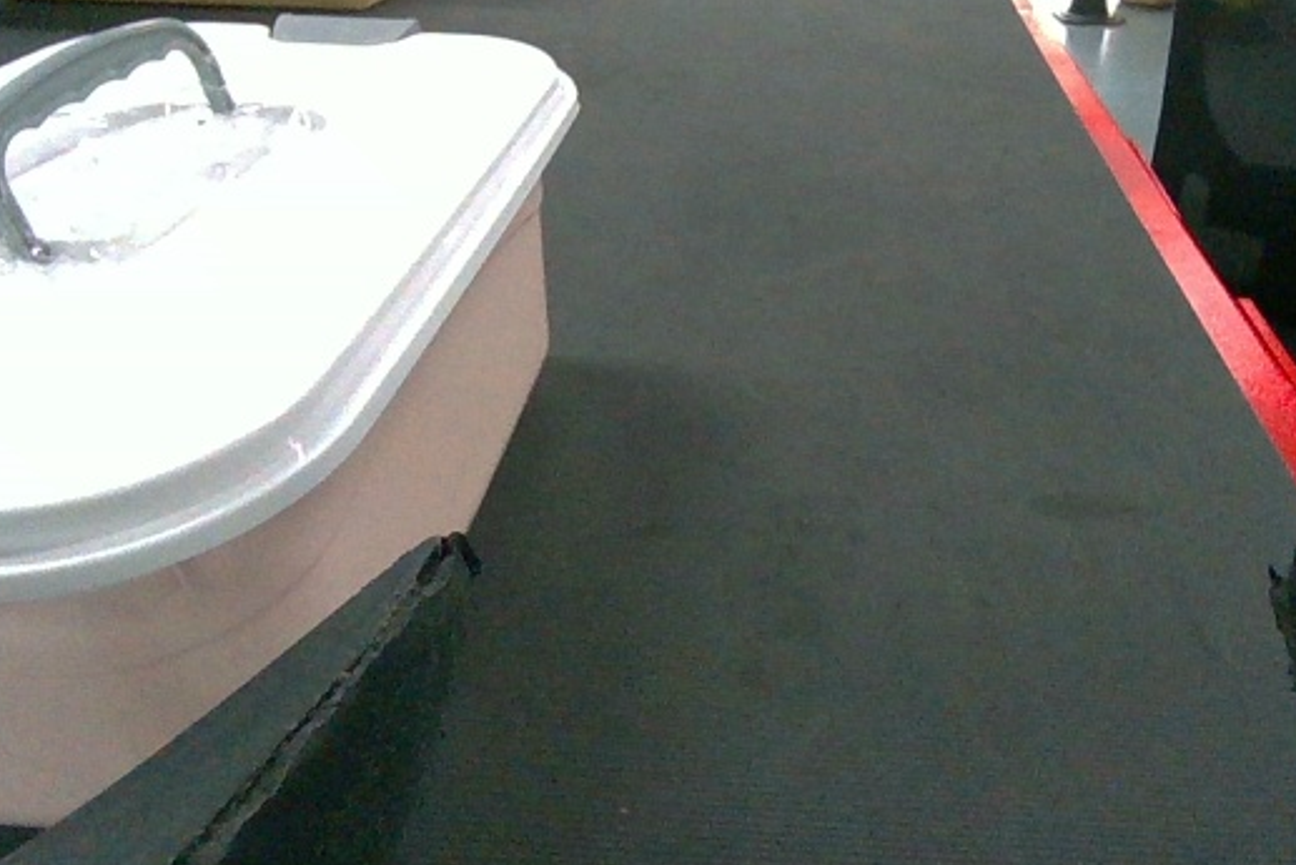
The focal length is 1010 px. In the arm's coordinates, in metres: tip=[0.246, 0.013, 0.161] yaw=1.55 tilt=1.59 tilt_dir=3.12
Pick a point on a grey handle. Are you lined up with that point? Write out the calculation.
Grey handle: at (73, 91)
Going straight down, the gripper lands: below the picture
Error right in the picture ~ -0.242 m
Error up in the picture ~ 0.243 m
Picture right, in the arm's axes = (cos(yaw), sin(yaw)) = (cos(1.55), sin(1.55)) = (0.021, 1.000)
Picture up, in the arm's axes = (-sin(yaw), cos(yaw)) = (-1.000, 0.021)
Move = error right * picture right + error up * picture up = -0.242 * (0.021, 1.000) + 0.243 * (-1.000, 0.021) = (-0.248, -0.237) m
Target = tip + move = (0.246, 0.013) + (-0.248, -0.237) = (-0.002, -0.224) m
Length of the move = sqrt((-0.248)**2 + (-0.237)**2) = 0.343 m
Lined up (within 0.02 m)? 0.343 >= 0.02, so no
